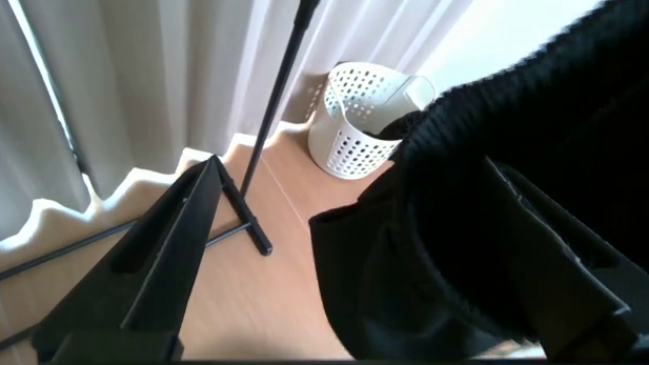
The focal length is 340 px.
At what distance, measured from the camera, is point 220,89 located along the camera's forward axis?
3.115 ft

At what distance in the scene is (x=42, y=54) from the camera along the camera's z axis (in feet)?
1.879

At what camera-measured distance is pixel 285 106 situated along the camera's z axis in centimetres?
125.6

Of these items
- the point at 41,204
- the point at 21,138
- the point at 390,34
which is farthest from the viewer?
the point at 390,34

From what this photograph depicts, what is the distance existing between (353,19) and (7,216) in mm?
1072

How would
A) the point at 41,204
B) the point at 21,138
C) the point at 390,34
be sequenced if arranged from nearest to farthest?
the point at 21,138
the point at 41,204
the point at 390,34

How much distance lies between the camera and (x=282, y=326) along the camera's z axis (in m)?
1.036

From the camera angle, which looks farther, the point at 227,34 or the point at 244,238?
the point at 244,238

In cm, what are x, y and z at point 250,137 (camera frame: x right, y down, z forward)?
(-28.4, -17.5, 131.9)

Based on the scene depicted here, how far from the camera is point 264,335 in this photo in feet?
3.299

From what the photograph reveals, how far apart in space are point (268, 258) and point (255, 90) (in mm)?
552

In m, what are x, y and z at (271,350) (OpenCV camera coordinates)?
(-0.153, 0.491, 0.991)

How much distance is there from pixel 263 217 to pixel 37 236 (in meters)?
0.640

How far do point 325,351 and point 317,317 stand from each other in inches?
4.09

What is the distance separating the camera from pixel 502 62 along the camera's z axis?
1.324 metres

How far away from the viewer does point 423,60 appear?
1.544 m

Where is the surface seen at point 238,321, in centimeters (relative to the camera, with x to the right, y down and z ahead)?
(-25.4, 40.9, 100.1)

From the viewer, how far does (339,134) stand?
3.900 feet

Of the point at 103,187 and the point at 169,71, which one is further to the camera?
the point at 103,187

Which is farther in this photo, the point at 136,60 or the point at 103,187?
the point at 103,187

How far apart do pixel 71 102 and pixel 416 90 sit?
1133 mm

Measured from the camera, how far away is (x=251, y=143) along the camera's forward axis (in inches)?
52.65

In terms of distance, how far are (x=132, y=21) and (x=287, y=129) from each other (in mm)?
806
